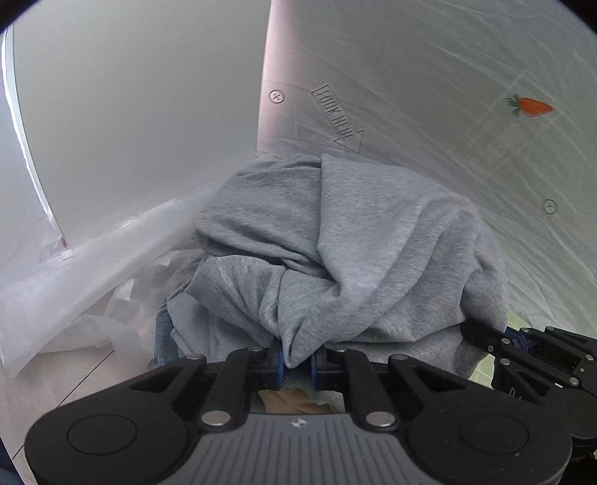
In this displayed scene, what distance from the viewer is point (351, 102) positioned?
0.428m

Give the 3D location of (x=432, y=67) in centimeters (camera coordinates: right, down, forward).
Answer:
(20.5, -31.2, 30.0)

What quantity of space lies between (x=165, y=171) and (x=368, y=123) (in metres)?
0.359

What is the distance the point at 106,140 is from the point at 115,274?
17.3cm

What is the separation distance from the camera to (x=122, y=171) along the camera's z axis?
306 millimetres

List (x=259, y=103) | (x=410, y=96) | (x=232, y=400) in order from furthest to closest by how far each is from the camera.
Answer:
(x=259, y=103)
(x=410, y=96)
(x=232, y=400)

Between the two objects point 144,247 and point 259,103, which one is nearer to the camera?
point 144,247

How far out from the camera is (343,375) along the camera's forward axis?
94 mm

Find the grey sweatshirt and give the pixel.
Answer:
(346, 246)

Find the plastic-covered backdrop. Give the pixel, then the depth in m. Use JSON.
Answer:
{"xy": [447, 93], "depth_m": 0.318}

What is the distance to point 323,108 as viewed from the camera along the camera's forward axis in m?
0.461

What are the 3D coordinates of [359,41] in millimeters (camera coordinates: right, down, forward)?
(101, -377, 328)

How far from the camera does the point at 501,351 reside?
137 mm

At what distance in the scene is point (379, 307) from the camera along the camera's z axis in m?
0.138

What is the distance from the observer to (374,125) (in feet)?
1.449

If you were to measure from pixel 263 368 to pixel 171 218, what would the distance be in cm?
32.4

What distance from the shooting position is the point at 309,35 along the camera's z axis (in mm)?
354

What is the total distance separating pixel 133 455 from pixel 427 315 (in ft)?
0.512

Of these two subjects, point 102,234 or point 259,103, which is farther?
point 259,103
